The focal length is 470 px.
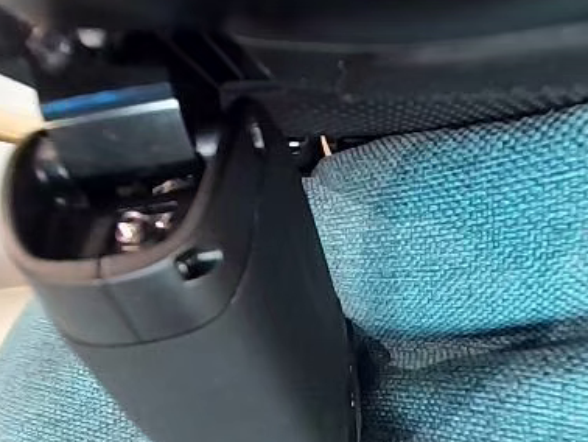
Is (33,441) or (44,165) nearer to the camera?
(44,165)

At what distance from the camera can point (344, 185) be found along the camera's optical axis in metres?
0.106

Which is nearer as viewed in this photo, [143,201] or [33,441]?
[143,201]

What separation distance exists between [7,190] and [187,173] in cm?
2.4

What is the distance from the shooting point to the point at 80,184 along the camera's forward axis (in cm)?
7.5

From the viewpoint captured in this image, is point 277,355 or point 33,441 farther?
point 33,441

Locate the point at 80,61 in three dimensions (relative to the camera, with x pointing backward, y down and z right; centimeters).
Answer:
(-7.0, -2.1, -2.7)

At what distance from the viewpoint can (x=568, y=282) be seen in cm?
8.8

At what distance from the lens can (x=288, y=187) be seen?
0.080m

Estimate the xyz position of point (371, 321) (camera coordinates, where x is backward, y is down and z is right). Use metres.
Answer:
(-0.105, 0.023, 0.018)

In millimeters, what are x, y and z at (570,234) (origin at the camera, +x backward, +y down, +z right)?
(-88, 2, 56)

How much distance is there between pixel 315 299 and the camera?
85mm

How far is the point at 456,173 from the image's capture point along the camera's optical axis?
0.095 meters

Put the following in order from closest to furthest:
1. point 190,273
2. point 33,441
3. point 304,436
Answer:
point 190,273, point 304,436, point 33,441

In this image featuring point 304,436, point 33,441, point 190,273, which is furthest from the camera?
point 33,441

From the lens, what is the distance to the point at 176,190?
72 millimetres

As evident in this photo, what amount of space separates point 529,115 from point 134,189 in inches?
2.86

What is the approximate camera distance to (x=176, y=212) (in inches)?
2.79

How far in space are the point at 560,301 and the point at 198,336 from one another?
0.234 ft

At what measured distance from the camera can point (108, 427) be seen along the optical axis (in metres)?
0.143

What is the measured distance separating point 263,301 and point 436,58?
0.142 ft

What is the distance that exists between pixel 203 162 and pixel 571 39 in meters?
0.053
